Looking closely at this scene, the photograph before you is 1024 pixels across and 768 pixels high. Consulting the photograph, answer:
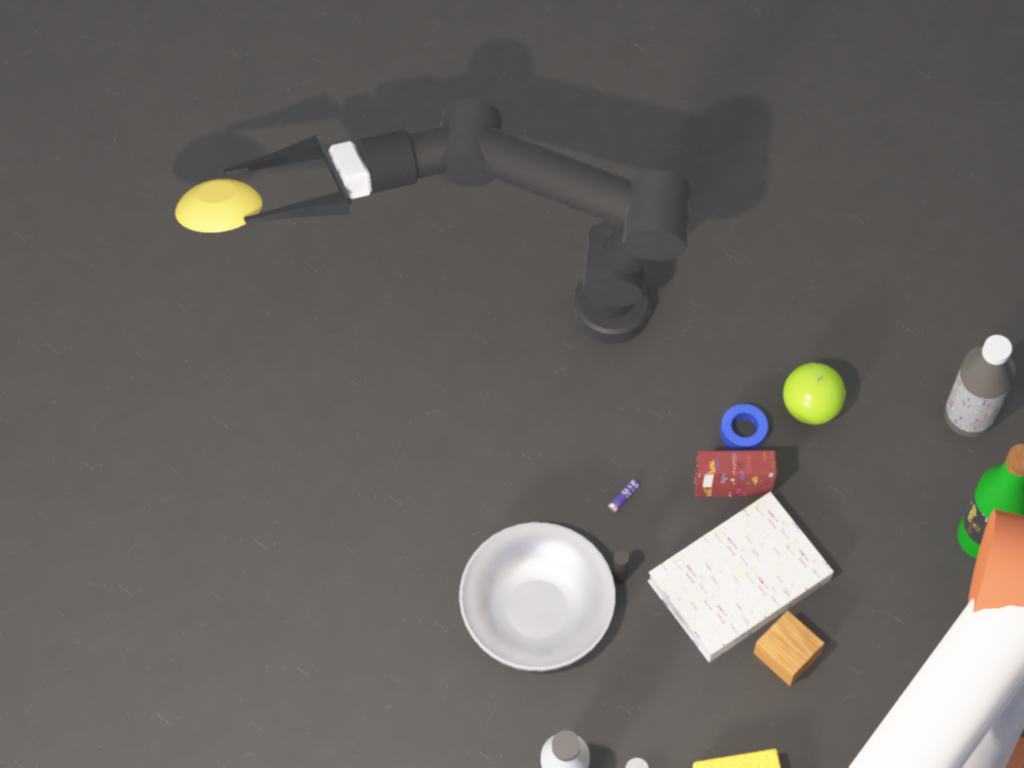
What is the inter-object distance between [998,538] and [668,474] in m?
0.638

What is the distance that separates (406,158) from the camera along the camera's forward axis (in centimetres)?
260.2

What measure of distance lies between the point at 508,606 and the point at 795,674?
1.086 ft

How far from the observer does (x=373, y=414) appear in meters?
2.700

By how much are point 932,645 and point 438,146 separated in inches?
31.29

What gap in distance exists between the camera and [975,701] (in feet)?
6.796

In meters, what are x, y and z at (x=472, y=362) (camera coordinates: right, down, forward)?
(-0.047, -0.026, 2.728)

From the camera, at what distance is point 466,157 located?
260.4cm

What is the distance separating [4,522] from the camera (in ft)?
8.683

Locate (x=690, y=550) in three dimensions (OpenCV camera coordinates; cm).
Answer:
(20.2, 18.9, 259.4)

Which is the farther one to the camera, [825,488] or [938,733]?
[825,488]

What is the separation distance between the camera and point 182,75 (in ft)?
9.515

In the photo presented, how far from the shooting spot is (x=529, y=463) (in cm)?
267.2

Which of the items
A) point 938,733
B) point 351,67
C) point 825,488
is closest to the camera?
point 938,733

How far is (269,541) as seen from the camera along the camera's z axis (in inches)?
103.71

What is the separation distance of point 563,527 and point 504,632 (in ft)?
0.445

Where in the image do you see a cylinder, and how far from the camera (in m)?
(620, 567), 2.557 m

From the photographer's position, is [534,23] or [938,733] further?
[534,23]
